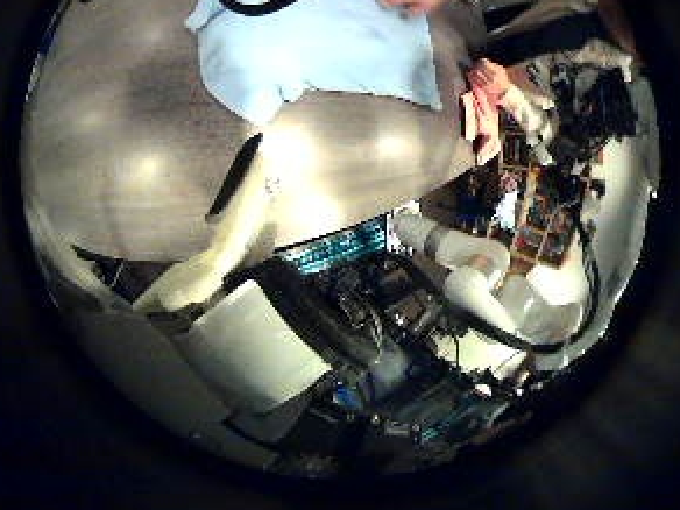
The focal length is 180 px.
Between the spot at x=404, y=243 and the spot at x=350, y=126, the one lying at greater depth is the spot at x=404, y=243.
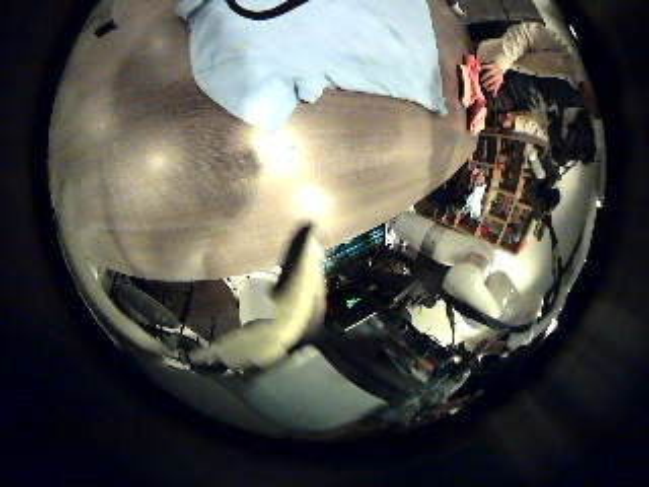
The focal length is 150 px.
Between the spot at x=222, y=183 and the spot at x=364, y=226, the one lying at greater depth is the spot at x=364, y=226.
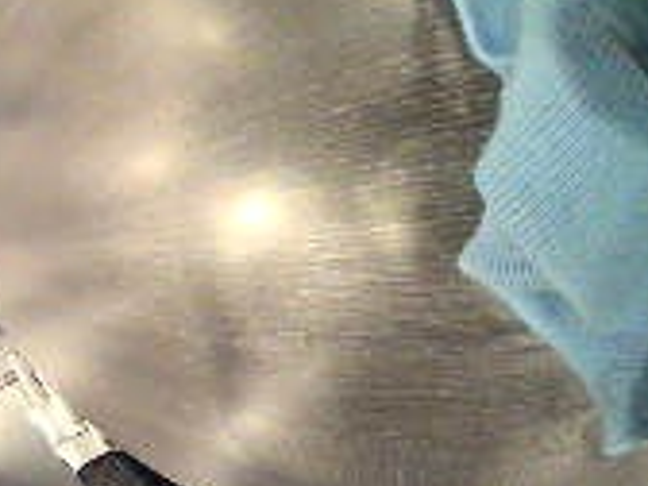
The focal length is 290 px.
Between the spot at x=241, y=329 and the spot at x=167, y=437, the one lying at greater depth is the spot at x=167, y=437.
